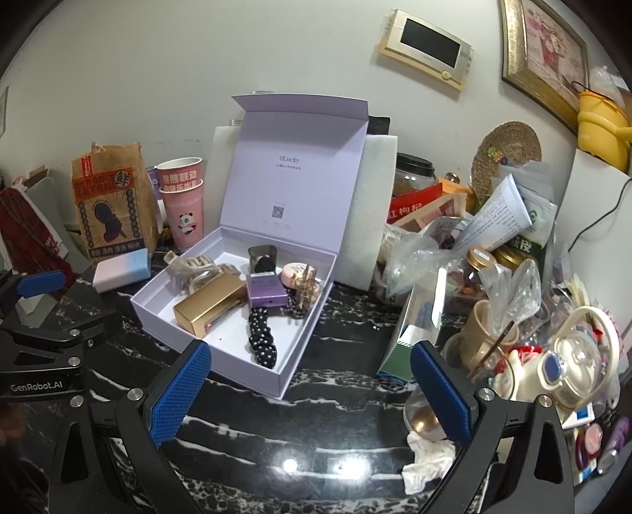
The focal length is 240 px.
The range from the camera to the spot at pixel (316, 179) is 362mm.
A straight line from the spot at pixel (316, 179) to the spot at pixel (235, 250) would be 198mm long.
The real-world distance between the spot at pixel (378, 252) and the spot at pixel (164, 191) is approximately 379mm.
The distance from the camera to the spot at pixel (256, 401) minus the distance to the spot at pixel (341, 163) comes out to -111mm.
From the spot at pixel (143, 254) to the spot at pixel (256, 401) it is 334mm.
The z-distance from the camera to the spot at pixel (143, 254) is 372mm.
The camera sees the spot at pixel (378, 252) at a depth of 361mm.
